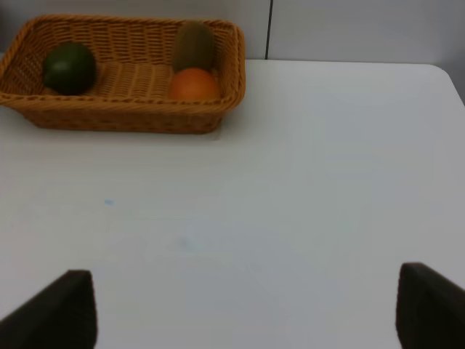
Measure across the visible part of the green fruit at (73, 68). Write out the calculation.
Physical span: about 6.7 cm
Endpoints: (42, 68), (96, 68)
Span in pixels = 96 - 42 = 54 px
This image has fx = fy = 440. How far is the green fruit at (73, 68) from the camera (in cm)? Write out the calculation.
Distance from the camera = focal length * physical span / span in pixels = 440 * 6.7 / 54 = 54.6 cm
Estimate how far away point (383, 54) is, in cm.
70.2
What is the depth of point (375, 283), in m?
0.429
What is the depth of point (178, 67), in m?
0.607
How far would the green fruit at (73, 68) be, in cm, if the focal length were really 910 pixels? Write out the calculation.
Distance from the camera = focal length * physical span / span in pixels = 910 * 6.7 / 54 = 112.9 cm
